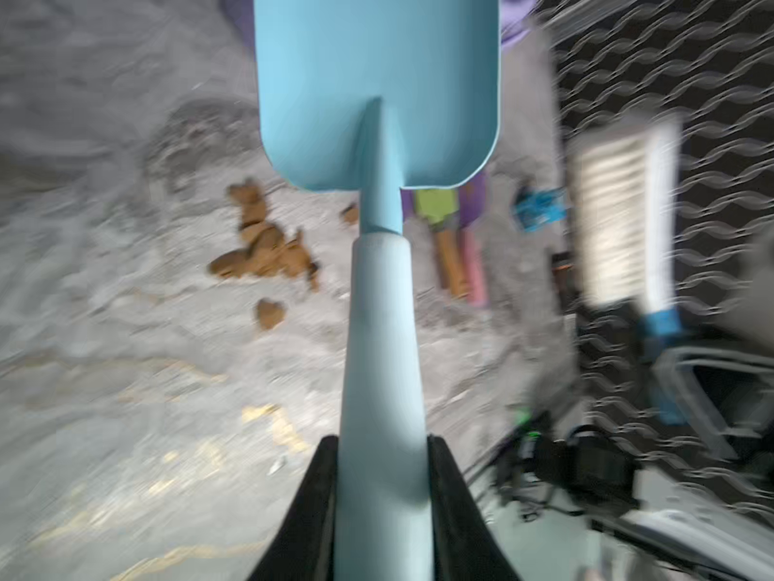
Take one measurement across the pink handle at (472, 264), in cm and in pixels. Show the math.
Real size ~ 10.2 cm
Edges: (467, 228), (478, 307)
Size in the image = sqrt((478 - 467)**2 + (307 - 228)**2) = 80 px
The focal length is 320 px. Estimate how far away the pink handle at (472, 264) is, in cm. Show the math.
Depth = focal length * real size / size in the image = 320 * 10.2 / 80 = 40.8 cm
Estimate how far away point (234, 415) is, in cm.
24.8
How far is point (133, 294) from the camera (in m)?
0.210
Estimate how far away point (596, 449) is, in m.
0.456
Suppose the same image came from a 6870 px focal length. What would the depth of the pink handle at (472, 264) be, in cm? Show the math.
Depth = focal length * real size / size in the image = 6870 * 10.2 / 80 = 875.9 cm
